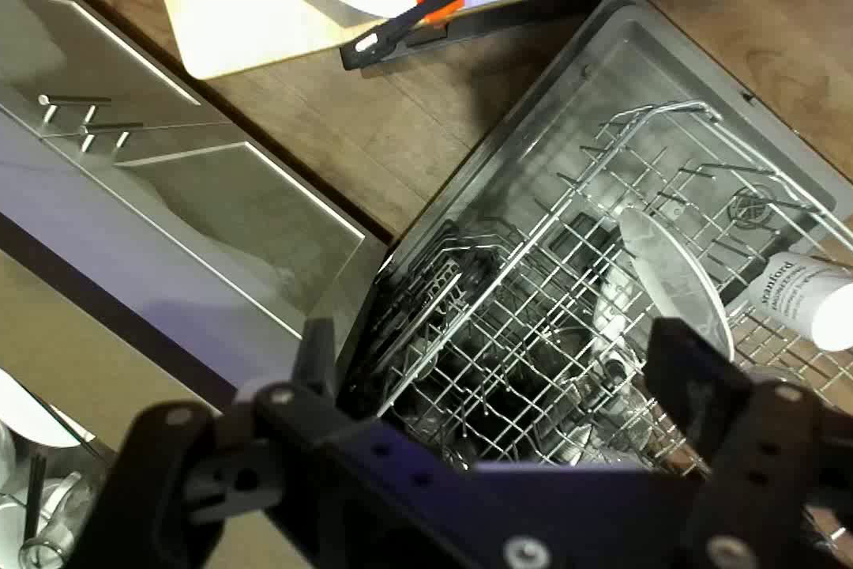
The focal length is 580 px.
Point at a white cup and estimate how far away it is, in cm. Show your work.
Location: (797, 297)
Edge pixels: (795, 333), (834, 268)
Size in the image = √((834 - 795)² + (333 - 268)²) = 76 px
True size ≈ 7.8 cm
Depth = focal length · true size / size in the image = 580 · 7.8 / 76 = 59.5 cm
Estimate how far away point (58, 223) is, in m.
0.57
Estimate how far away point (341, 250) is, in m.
1.07
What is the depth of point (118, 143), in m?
0.80
